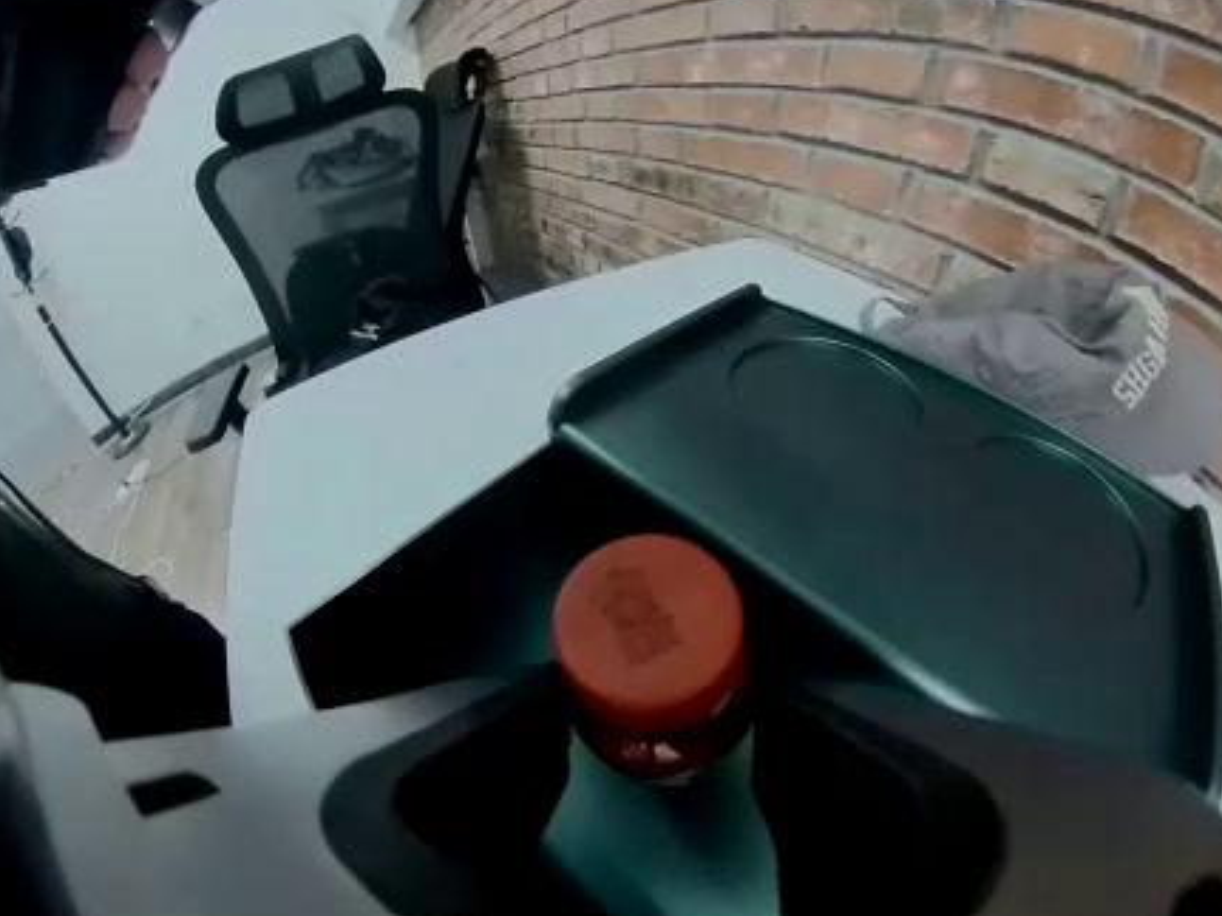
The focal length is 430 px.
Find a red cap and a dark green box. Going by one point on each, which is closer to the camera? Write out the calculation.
Red cap: at (650, 648), depth ≈ 8.4 cm
Dark green box: at (426, 585), depth ≈ 14.7 cm
Depths: 8.4 < 14.7
Answer: red cap
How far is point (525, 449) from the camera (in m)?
0.252
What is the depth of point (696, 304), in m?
0.385
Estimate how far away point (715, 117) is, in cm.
48.8
